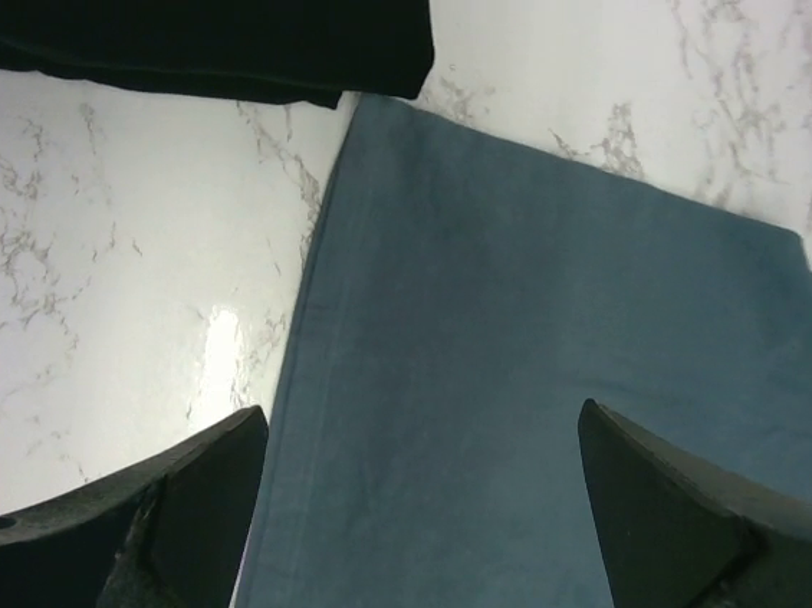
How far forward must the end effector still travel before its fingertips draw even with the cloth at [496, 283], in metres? I'd say 0.166 metres.
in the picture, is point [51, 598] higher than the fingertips No.
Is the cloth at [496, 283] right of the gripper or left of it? Right, that's it.
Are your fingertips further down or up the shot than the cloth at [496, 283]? In the shot, the fingertips appear further down.
